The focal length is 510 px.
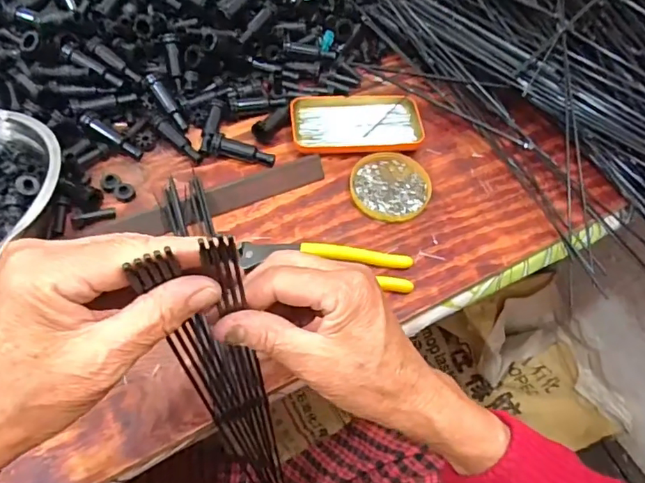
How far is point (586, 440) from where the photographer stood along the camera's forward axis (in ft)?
3.825

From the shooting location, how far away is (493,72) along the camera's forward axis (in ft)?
1.939

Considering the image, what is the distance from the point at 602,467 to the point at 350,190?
105.6 cm

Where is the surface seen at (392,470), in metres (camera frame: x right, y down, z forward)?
(0.081, 0.266, 0.587)

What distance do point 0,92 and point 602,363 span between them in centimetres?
120.8

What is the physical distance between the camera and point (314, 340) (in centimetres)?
27.7

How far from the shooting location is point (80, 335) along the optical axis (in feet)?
0.701

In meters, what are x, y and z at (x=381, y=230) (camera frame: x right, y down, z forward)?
(0.060, -0.011, 0.512)

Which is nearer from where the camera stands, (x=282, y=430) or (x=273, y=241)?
(x=273, y=241)

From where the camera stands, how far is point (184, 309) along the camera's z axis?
0.780ft

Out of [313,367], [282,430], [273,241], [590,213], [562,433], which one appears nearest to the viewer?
[313,367]

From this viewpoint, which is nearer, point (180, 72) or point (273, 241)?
point (273, 241)

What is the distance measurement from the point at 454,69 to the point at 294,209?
272mm

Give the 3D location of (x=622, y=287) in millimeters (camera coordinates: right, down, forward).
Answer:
(605, 92, 1020)

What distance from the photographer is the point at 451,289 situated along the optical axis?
48.3 cm

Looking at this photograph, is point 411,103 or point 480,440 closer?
point 480,440

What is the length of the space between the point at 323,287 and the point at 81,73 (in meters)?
0.420

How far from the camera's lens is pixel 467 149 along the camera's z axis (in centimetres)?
58.6

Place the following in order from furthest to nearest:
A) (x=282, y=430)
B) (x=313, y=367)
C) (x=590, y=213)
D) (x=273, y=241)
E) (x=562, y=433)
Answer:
(x=562, y=433)
(x=282, y=430)
(x=590, y=213)
(x=273, y=241)
(x=313, y=367)

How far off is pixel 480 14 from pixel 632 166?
26.6 centimetres

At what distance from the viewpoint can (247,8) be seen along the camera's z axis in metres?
0.603

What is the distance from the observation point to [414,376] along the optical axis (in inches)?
11.14

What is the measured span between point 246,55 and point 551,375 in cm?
98.3
